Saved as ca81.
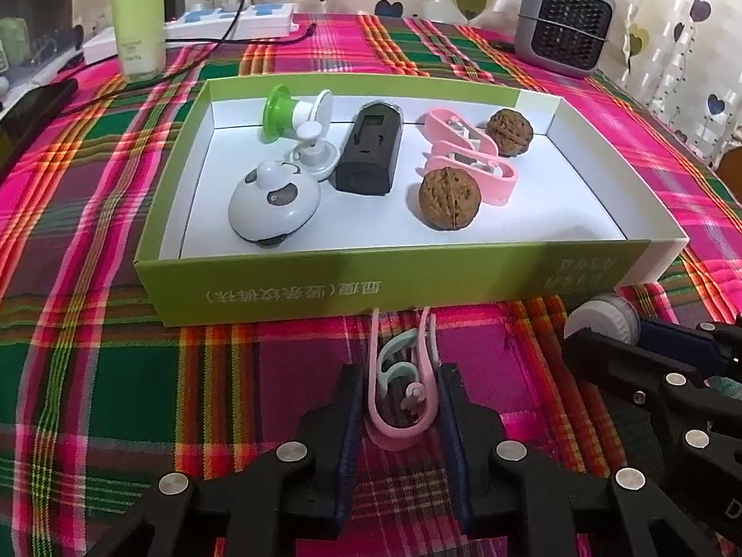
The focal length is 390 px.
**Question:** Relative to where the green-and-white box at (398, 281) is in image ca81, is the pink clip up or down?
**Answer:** Down

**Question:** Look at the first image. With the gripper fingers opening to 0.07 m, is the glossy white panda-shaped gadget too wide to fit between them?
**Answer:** No

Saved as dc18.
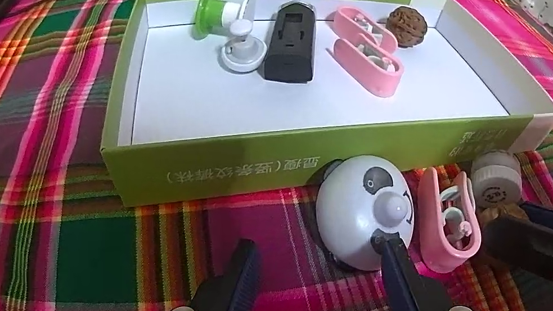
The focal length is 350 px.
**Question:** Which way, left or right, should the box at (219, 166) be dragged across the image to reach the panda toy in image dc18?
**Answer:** Right

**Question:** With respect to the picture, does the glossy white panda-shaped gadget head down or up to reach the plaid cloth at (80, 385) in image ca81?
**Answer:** Down

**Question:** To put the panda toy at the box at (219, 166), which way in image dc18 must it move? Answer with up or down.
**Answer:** Up

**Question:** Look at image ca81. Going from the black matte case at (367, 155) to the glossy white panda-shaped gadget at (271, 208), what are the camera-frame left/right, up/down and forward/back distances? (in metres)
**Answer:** Left by 0.036 m / down by 0.030 m / back by 0.030 m

